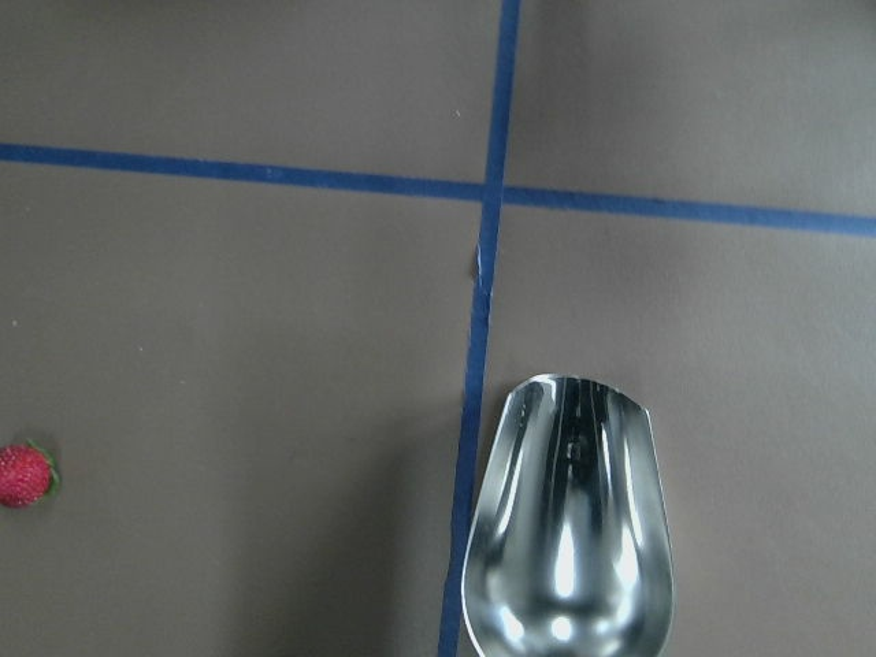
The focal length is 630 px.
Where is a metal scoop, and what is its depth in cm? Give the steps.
Position in the image: (567, 578)
Endpoints: (475, 516), (664, 516)
Size in the image = 664 - 475 = 189 px
True size ≈ 9.3 cm
Depth = focal length · true size / size in the image = 630 · 9.3 / 189 = 31.0 cm
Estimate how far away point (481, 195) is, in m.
0.34
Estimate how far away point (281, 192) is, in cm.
35.0
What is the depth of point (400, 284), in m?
0.34
